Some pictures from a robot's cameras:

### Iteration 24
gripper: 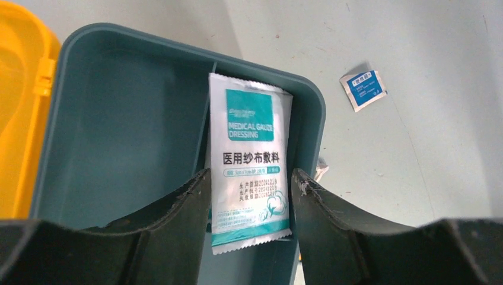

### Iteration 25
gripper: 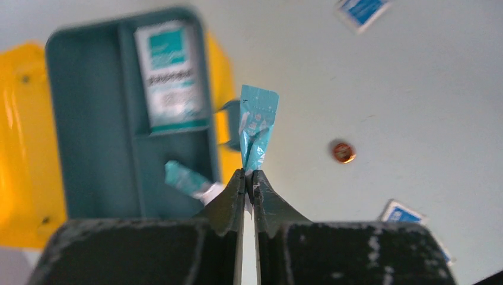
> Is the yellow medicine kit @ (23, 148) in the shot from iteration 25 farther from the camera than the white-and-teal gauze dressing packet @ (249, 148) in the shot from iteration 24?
yep
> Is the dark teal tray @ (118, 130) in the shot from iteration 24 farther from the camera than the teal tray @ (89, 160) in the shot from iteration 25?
nope
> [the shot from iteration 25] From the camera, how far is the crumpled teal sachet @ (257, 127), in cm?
13.0 centimeters
